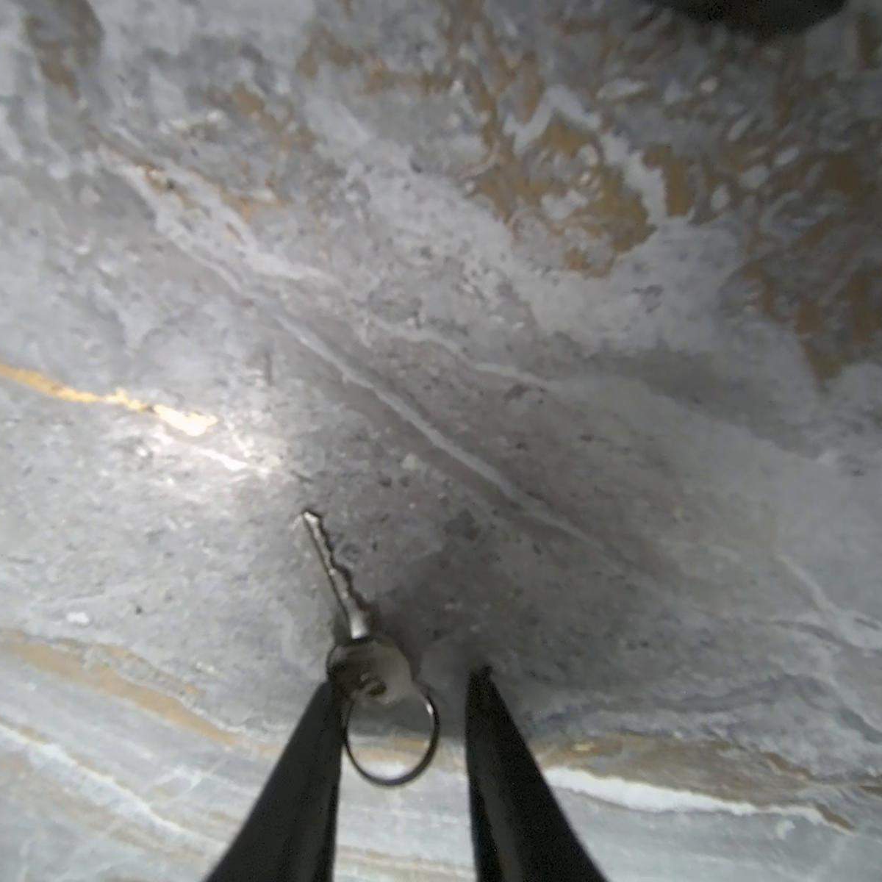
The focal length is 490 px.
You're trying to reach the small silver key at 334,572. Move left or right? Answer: left
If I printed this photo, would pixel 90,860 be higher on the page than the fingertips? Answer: no
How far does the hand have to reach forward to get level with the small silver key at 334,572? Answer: 0.006 m
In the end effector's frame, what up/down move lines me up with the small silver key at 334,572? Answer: up 0.027 m
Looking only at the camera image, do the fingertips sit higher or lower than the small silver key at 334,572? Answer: lower
